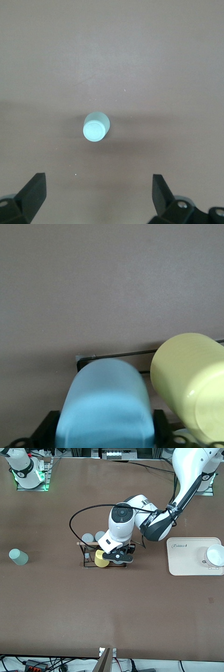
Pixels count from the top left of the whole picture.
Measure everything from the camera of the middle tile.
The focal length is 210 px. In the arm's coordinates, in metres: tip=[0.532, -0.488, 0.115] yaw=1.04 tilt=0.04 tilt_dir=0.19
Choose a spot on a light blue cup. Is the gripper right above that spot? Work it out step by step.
Light blue cup: pixel (105, 415)
Going straight down, the gripper lands at: (107, 418)
Offset right in the picture ≈ 0.001 m
Offset up in the picture ≈ 0.024 m
Picture right, in the arm's axes = (cos(yaw), sin(yaw)) = (cos(1.04), sin(1.04)) = (0.506, 0.862)
Picture up, in the arm's axes = (-sin(yaw), cos(yaw)) = (-0.862, 0.506)
Move = offset right × picture right + offset up × picture up = 0.001 × (0.506, 0.862) + 0.024 × (-0.862, 0.506) = (-0.020, 0.013) m
New position = tip + move = (0.532, -0.488) + (-0.020, 0.013) = (0.512, -0.475) m
Distance to move = √((-0.020)² + 0.013²) = 0.024 m
Lined up (within 0.02 m)? 0.024 ≥ 0.02, so no
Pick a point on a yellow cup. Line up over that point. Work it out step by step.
Yellow cup: pixel (212, 387)
Going straight down, the gripper lands at: (107, 418)
Offset right in the picture ≈ 0.068 m
Offset up in the picture ≈ 0.034 m
Picture right, in the arm's axes = (cos(yaw), sin(yaw)) = (cos(1.04), sin(1.04)) = (0.506, 0.862)
Picture up, in the arm's axes = (-sin(yaw), cos(yaw)) = (-0.862, 0.506)
Move = offset right × picture right + offset up × picture up = 0.068 × (0.506, 0.862) + 0.034 × (-0.862, 0.506) = (0.005, 0.076) m
New position = tip + move = (0.532, -0.488) + (0.005, 0.076) = (0.537, -0.412) m
Distance to move = √(0.005² + 0.076²) = 0.076 m
Lined up before the move (within 0.02 m)? 0.076 ≥ 0.02, so no
